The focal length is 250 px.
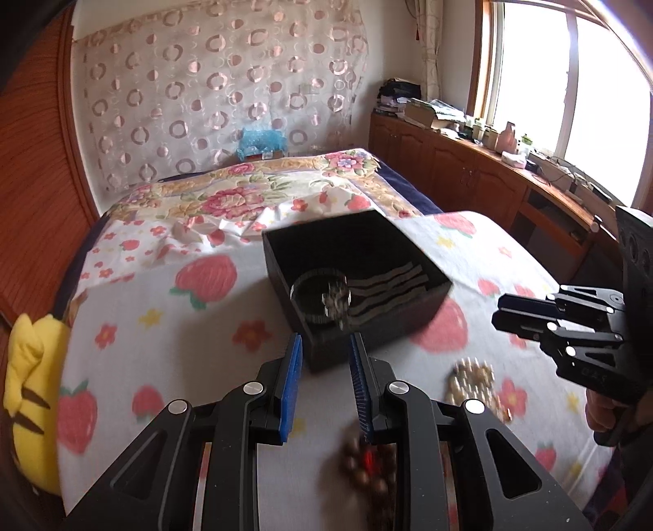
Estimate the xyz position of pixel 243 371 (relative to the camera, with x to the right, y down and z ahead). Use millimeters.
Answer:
(-67, 76, 188)

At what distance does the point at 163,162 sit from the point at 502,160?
2.305 metres

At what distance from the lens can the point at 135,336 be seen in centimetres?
19.7

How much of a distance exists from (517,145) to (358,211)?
5.171 ft

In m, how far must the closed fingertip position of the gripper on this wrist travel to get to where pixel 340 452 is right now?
0.090

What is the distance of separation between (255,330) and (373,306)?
107mm

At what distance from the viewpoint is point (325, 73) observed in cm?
147.6

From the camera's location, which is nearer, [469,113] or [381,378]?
[381,378]

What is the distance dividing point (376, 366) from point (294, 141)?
6.892ft

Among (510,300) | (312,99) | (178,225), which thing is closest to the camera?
(510,300)

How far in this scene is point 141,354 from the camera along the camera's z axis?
0.184 m

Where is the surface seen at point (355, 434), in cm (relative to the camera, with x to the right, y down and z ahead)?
(2.1, 11.3, 15.6)

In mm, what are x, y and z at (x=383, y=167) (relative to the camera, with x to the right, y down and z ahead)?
(311, -600, 1252)

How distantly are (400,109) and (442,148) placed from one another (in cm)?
61.0

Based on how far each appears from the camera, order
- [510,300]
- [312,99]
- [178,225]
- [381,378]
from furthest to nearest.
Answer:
1. [312,99]
2. [178,225]
3. [510,300]
4. [381,378]

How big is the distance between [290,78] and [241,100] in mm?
411

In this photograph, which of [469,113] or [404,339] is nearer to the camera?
[404,339]

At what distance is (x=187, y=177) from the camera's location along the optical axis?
112.1 centimetres

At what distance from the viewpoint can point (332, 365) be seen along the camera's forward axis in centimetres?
18.7

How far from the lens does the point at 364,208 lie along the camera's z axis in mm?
732

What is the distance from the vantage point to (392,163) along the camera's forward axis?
1.866m

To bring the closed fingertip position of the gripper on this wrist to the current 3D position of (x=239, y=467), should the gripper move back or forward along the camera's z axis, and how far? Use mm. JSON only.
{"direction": "back", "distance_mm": 87}

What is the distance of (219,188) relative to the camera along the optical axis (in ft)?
3.467

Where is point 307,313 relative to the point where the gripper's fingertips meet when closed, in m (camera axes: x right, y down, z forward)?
(-0.017, -0.003, 0.092)

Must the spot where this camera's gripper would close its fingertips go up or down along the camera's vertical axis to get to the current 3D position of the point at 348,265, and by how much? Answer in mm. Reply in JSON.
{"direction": "up", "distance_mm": 49}

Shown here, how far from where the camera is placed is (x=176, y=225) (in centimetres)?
80.9

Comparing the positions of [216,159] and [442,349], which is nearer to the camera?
[442,349]
